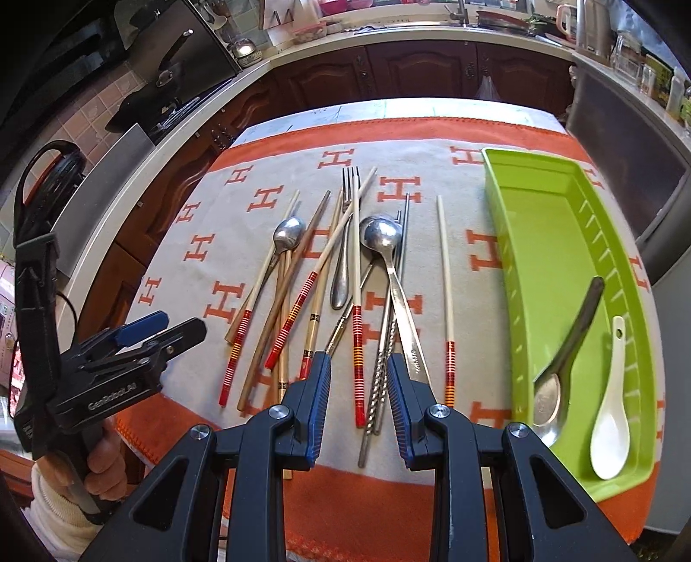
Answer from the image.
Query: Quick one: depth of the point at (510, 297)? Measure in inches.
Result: Somewhere near 6.9 in.
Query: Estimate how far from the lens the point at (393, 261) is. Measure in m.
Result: 0.223 m.
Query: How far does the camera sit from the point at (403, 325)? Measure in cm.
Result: Maybe 19.6 cm.
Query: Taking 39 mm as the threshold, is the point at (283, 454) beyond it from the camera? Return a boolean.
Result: true
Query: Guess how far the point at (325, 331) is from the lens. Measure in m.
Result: Close to 0.213 m.
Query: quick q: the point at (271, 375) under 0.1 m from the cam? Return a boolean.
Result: false
